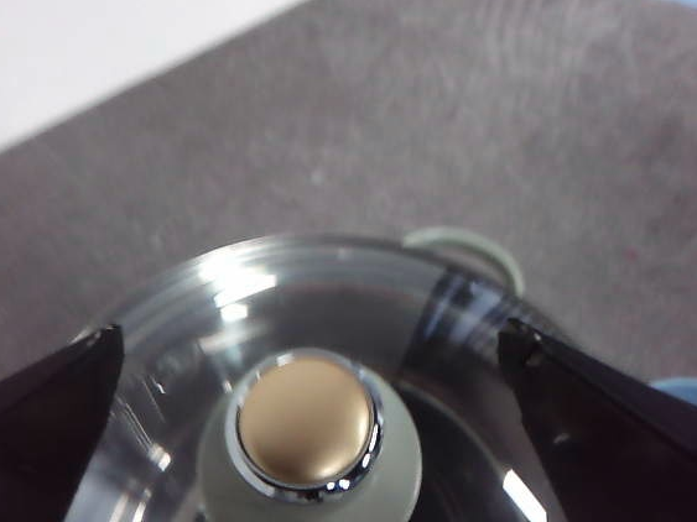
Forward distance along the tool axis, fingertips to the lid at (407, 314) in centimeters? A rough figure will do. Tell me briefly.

13 centimetres along the approach axis.

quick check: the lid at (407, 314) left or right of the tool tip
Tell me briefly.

Right, that's it.

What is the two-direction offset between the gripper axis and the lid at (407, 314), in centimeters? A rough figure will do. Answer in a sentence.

It's 5 centimetres right and 7 centimetres down in the gripper's frame.

